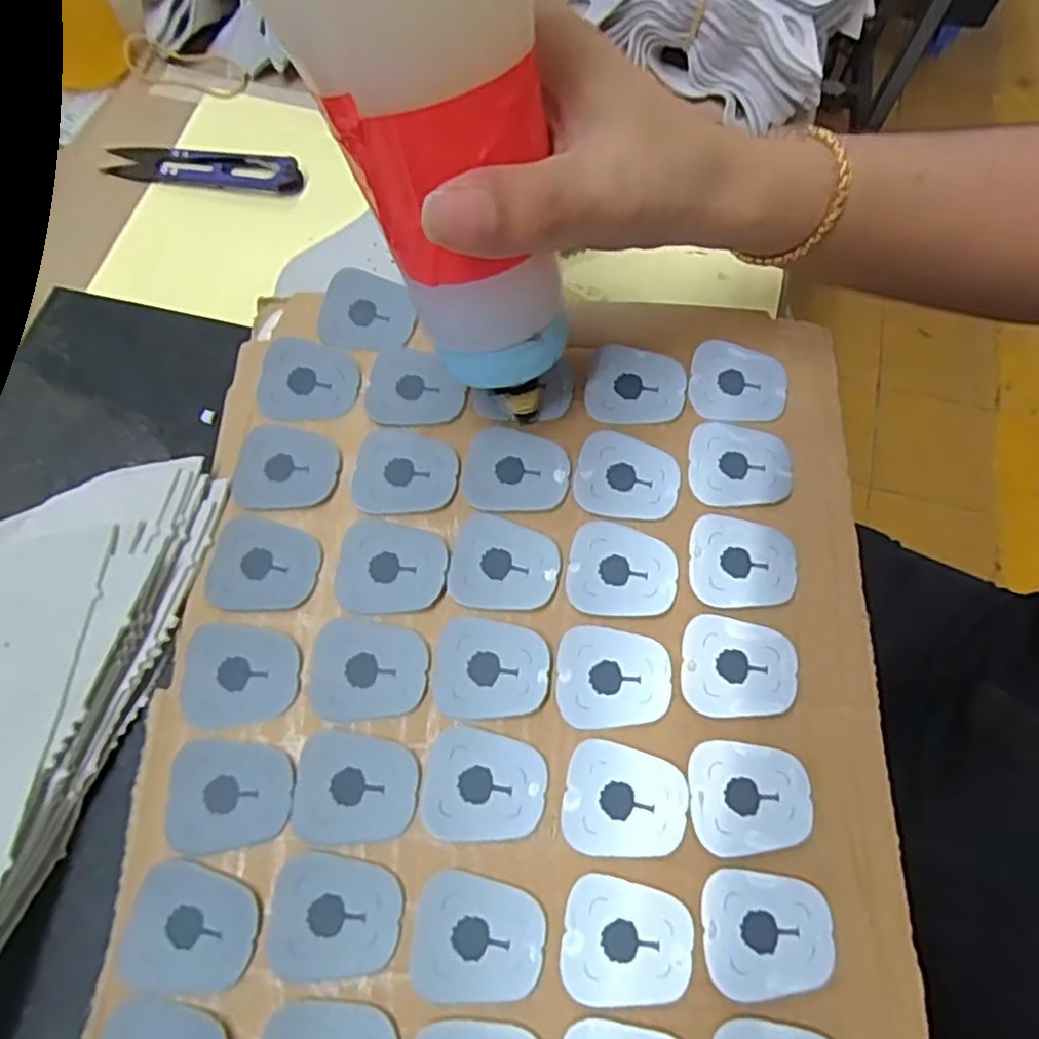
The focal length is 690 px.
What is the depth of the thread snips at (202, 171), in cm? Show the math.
Endpoints: (101, 168), (304, 184)
Actual size ≈ 10.5 cm
Size in the image = √((304 - 101)² + (184 - 168)²) = 204 px
Distance from the camera = focal length × actual size / size in the image = 690 × 10.5 / 204 = 35.5 cm
